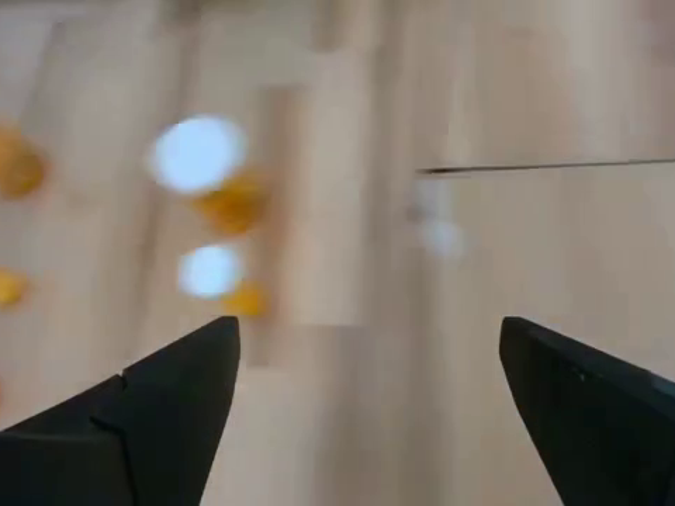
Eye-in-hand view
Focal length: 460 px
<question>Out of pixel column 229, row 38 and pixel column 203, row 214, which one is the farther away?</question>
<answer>Of the pair pixel column 229, row 38 and pixel column 203, row 214, the one farther out is pixel column 229, row 38.</answer>
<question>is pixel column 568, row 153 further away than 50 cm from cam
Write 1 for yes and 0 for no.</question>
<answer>0</answer>
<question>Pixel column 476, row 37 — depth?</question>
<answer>The depth of pixel column 476, row 37 is 33.1 cm.</answer>
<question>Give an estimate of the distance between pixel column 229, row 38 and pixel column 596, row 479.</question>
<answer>The real-world distance between pixel column 229, row 38 and pixel column 596, row 479 is approximately 37.6 cm.</answer>
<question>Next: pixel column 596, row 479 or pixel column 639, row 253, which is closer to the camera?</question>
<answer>Of pixel column 596, row 479 and pixel column 639, row 253, nearest the camera position is pixel column 596, row 479.</answer>
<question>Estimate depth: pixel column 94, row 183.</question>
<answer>The image puts pixel column 94, row 183 at a depth of 32.3 cm.</answer>
